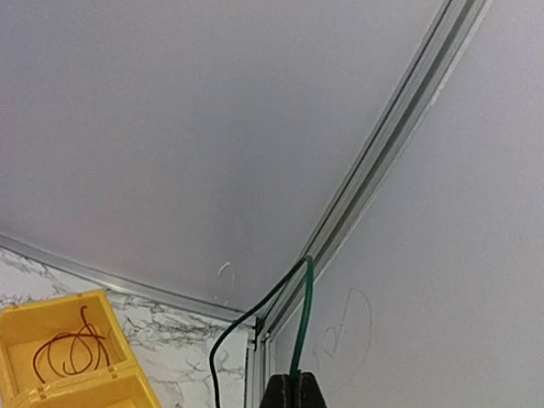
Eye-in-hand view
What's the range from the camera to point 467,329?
Depth: 241mm.

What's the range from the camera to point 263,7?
Depth: 358mm.

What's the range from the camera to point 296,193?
Depth: 496mm.

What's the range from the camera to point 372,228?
Depth: 435mm.

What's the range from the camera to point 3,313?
Depth: 373mm.

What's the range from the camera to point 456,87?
Depth: 339mm.

